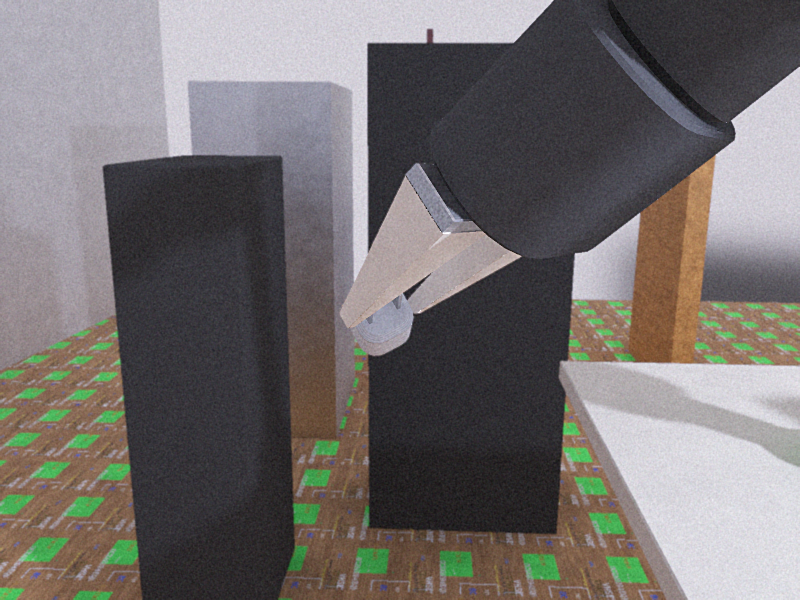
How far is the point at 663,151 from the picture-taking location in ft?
0.63

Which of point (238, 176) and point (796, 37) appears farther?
point (238, 176)

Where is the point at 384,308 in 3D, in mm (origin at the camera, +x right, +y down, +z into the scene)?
(-6, 3, 284)

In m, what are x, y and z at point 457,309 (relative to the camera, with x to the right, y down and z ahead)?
(0.156, 0.026, 1.937)

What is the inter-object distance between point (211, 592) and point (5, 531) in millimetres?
924

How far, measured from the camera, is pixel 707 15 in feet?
0.59

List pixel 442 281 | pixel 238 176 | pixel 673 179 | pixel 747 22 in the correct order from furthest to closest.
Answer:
pixel 238 176
pixel 442 281
pixel 673 179
pixel 747 22

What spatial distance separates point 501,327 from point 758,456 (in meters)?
1.18

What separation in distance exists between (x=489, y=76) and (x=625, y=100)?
43 millimetres

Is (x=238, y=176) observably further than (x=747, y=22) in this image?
Yes

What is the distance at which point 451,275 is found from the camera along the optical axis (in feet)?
0.95

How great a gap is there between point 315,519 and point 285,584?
317mm

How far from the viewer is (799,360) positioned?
3.66 meters

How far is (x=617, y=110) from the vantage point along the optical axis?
0.594 ft

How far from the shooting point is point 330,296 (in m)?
2.58

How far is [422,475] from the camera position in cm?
206.0

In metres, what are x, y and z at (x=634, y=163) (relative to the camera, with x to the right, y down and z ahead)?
(0.063, -0.037, 0.192)

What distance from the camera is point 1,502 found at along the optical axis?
88.34 inches

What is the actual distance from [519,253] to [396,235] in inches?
1.54

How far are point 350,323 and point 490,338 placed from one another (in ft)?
5.61

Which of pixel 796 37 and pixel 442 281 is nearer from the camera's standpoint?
pixel 796 37

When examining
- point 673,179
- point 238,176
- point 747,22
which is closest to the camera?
point 747,22

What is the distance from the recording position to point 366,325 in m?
0.28
